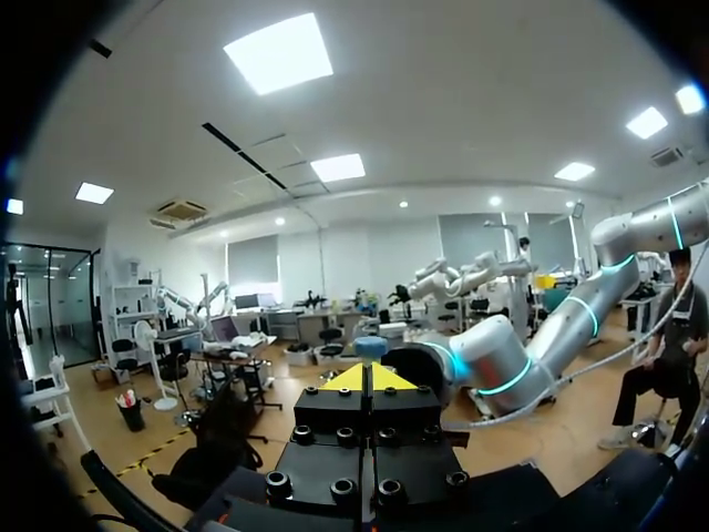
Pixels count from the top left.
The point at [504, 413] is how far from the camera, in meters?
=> The camera is 0.281 meters from the point at [504, 413].
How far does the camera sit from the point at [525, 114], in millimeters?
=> I'd estimate 1458 millimeters.
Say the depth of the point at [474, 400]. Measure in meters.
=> Close to 1.689 meters.
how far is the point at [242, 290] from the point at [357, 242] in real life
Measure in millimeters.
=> Close to 2813 millimeters.
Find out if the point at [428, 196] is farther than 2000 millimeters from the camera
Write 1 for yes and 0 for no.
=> 1
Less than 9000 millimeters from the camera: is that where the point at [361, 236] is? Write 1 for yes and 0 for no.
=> 1
